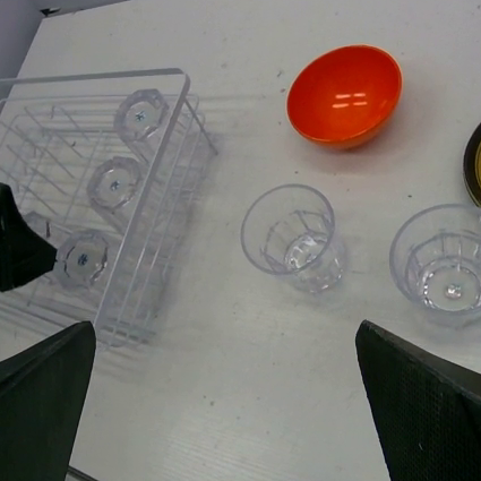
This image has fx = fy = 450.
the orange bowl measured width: 110 millimetres.
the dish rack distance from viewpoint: 487 millimetres.
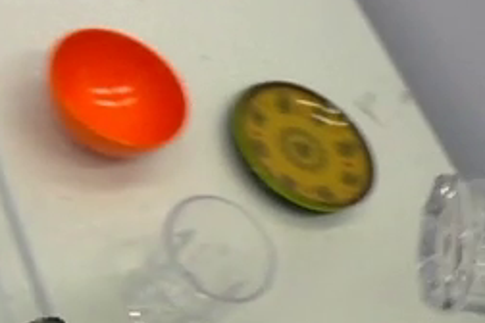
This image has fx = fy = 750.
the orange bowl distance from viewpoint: 607 millimetres.
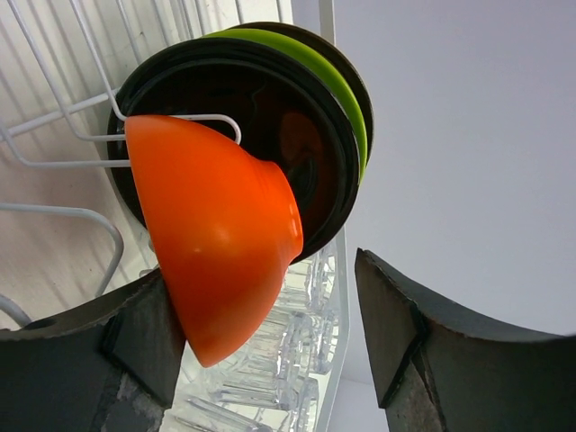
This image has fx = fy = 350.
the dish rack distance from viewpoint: 184 millimetres.
